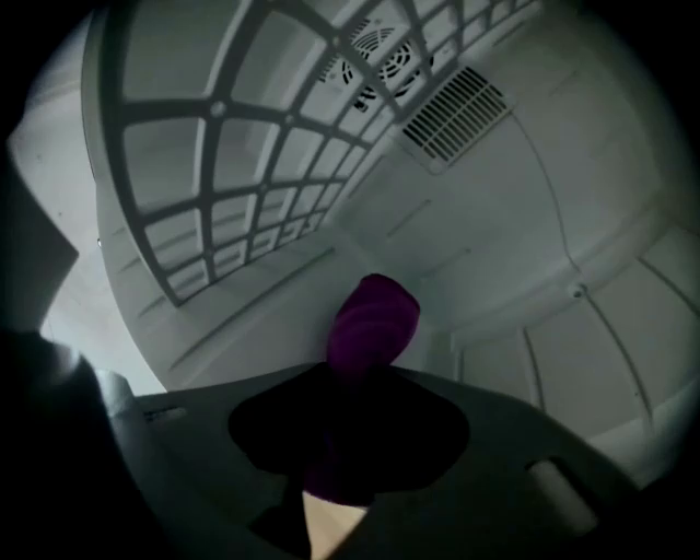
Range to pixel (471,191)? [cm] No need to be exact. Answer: 11 cm
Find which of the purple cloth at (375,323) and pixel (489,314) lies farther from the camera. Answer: pixel (489,314)
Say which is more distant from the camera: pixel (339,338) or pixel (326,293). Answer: pixel (326,293)
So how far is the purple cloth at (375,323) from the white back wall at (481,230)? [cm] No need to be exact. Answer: 13 cm
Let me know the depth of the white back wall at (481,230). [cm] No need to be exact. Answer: 12 cm
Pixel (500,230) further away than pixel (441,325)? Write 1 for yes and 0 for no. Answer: 0
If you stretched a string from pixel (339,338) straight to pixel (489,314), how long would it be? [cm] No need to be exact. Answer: 16 cm
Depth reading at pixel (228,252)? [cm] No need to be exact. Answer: 11 cm
